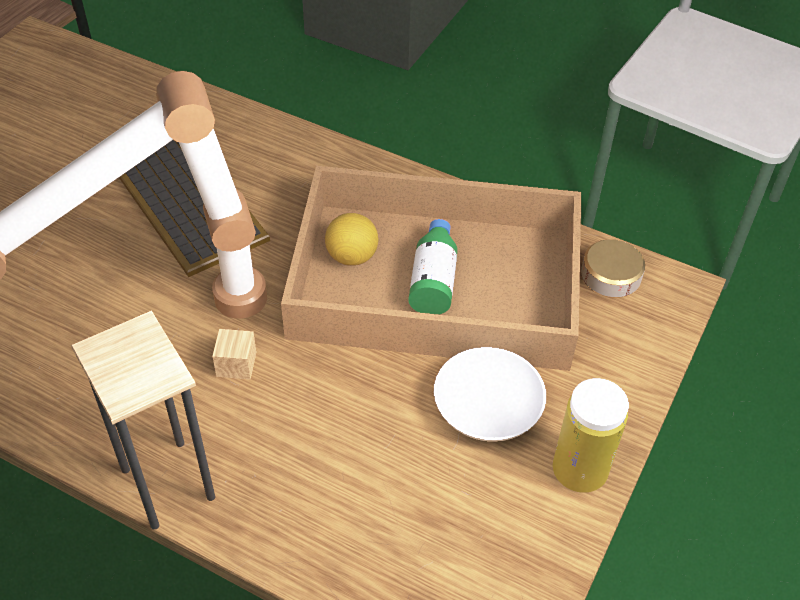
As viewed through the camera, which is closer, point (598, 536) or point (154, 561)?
point (598, 536)

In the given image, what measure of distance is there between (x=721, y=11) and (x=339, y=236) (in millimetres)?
2463

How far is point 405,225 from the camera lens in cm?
153.6

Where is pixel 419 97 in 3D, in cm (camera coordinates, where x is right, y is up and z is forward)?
(5.8, 60.4, 313.0)

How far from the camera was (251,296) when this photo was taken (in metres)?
1.402

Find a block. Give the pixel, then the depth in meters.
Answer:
[234, 354], 1.328 meters

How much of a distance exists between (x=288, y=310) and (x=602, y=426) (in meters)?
0.437

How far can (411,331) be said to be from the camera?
135.4 centimetres

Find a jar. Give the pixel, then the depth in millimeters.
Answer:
[590,435], 1161 millimeters

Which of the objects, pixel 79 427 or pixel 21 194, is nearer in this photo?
pixel 79 427

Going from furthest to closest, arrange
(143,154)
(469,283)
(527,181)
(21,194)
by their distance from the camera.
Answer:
(527,181)
(21,194)
(469,283)
(143,154)

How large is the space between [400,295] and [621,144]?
174.5 centimetres

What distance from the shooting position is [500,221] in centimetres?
153.6

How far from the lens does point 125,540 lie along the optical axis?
219.4cm

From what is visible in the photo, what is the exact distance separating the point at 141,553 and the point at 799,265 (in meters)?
1.779

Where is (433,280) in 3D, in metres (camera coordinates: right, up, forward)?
(0.044, 0.026, 1.392)

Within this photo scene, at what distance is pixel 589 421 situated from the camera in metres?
1.149

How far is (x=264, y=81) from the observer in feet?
10.381

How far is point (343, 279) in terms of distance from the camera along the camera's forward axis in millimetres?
1467
